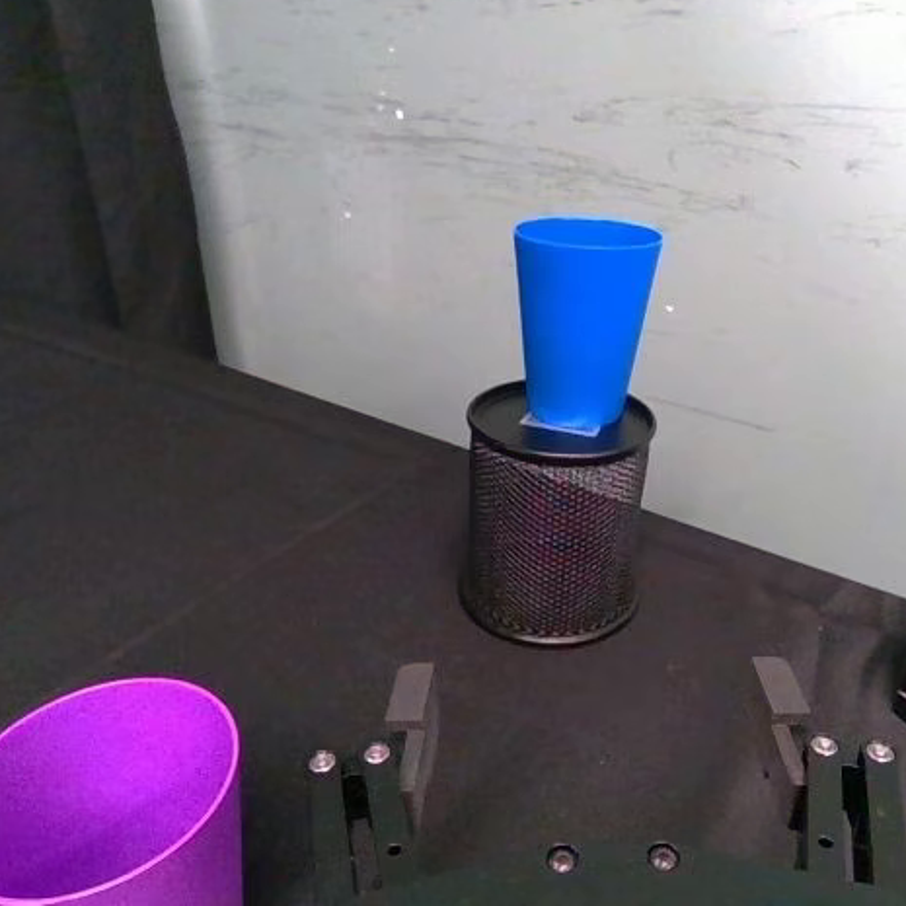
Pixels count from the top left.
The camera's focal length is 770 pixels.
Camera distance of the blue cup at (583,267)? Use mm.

297 mm.

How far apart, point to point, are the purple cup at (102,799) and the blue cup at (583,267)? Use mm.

234 mm.

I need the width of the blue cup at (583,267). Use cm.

5.0 cm.

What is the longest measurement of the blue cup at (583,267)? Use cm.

9.7 cm.

